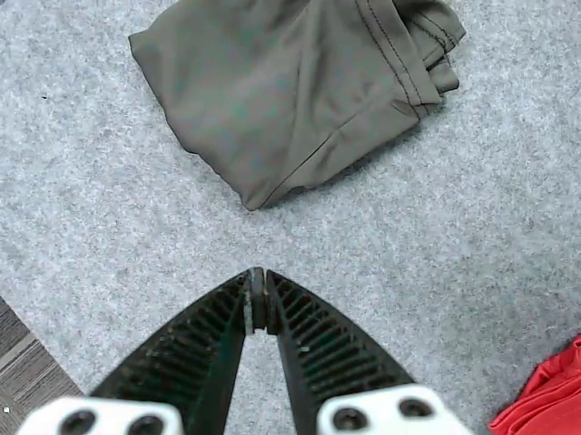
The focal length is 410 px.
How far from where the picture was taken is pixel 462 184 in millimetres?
275

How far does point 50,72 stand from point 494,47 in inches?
12.30

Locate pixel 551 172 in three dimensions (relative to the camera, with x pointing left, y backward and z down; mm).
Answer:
(-176, -267, -27)

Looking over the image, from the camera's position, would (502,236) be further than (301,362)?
Yes

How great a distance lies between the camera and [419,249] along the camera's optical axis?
0.281 meters

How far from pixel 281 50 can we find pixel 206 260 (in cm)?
15.3

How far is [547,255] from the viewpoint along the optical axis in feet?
0.880

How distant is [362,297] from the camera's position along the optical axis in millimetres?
287

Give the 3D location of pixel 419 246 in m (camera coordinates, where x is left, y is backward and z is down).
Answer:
(-0.096, -0.281, 0.022)

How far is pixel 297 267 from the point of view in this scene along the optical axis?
292 millimetres

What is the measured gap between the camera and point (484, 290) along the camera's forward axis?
27.5cm

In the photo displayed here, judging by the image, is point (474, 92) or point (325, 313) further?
point (474, 92)

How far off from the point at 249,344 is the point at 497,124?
0.226 meters

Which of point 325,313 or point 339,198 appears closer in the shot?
point 325,313

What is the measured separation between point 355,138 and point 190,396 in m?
0.204

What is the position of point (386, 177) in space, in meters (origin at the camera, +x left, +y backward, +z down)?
(-0.073, -0.281, -0.025)

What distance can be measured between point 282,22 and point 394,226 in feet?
0.502

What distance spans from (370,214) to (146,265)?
0.166 meters

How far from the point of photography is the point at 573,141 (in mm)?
265

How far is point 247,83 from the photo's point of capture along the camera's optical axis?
0.855 ft

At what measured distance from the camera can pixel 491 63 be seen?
0.889 ft
